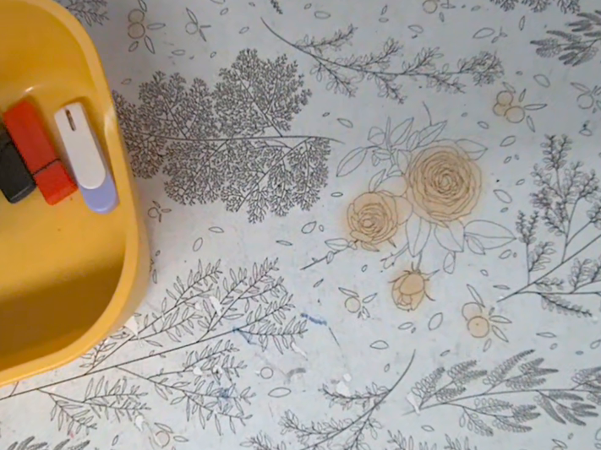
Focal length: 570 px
depth at the box near <20, 317> (metres): 0.292
depth at the surface at <406, 176> (metres): 0.309
the surface at <392, 245> depth value (metres): 0.302
the surface at <392, 245> ↔ the box near <20, 317> distance (metres): 0.201
lens-to-surface at <550, 149> distance (metres): 0.312
range to the surface at <374, 398> (metres): 0.288
depth reading for the surface at <229, 73> (metres): 0.320
